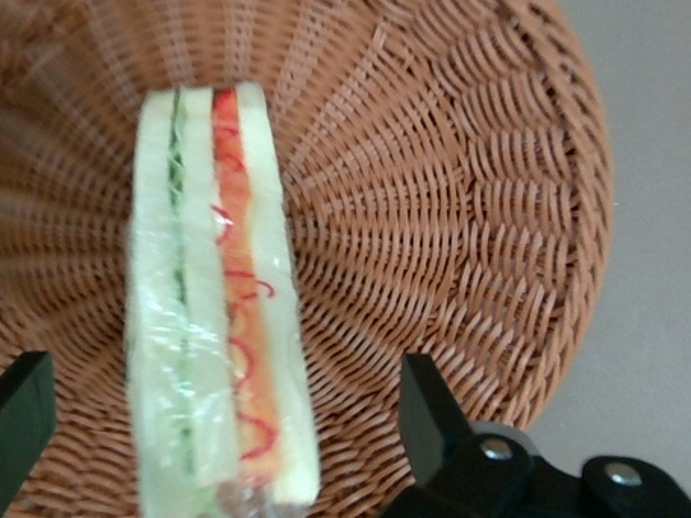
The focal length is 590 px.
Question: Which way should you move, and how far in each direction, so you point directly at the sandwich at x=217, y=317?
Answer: The offset is 0.5 centimetres left and 0.8 centimetres up.

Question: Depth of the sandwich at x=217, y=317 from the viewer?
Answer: Looks like 17.4 centimetres.

